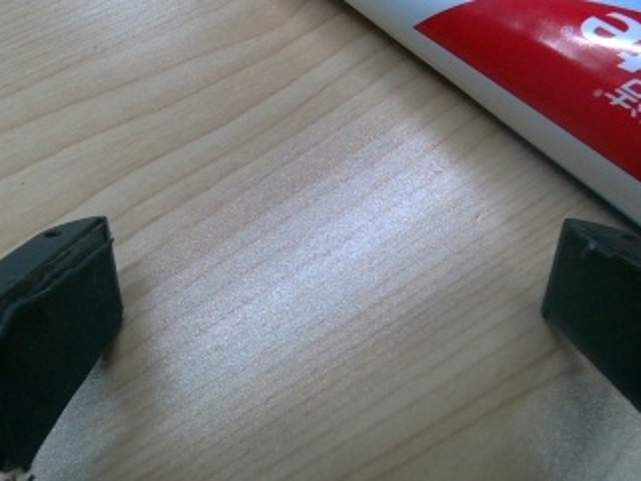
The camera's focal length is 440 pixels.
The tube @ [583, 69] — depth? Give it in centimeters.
9.3

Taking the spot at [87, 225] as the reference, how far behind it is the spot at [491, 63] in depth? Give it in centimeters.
2.8

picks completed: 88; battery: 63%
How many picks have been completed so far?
88 picks have been completed.

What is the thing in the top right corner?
A red and white tube-like package

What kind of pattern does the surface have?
It has a wood-grain pattern of thin, slightly darker lines running diagonally.

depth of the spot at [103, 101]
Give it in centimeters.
11.5

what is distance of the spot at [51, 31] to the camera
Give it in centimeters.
12.4

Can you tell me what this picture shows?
A close-up of a pale wood-grain surface with a red and white object at the upper right and two dark gripper fingers at the sides.

